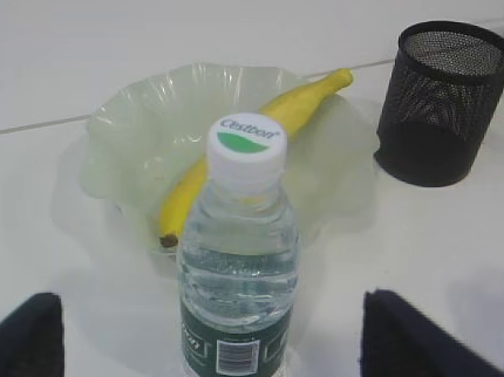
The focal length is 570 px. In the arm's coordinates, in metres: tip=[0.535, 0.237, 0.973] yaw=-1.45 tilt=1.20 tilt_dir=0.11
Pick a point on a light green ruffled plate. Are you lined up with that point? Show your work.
Light green ruffled plate: at (120, 129)
Where the gripper would land if lowered straight down: below the picture
Error right in the picture ≈ -0.065 m
Error up in the picture ≈ 0.288 m
Picture right, in the arm's axes = (cos(yaw), sin(yaw)) = (cos(-1.45), sin(-1.45)) = (0.121, -0.993)
Picture up, in the arm's axes = (-sin(yaw), cos(yaw)) = (0.993, 0.121)
Move = error right * picture right + error up * picture up = -0.065 * (0.121, -0.993) + 0.288 * (0.993, 0.121) = (0.278, 0.099) m
New position = tip + move = (0.535, 0.237) + (0.278, 0.099) = (0.813, 0.336) m
Distance to move = sqrt(0.278^2 + 0.099^2) = 0.295 m
Lined up (within 0.02 m)? 0.295 >= 0.02, so no
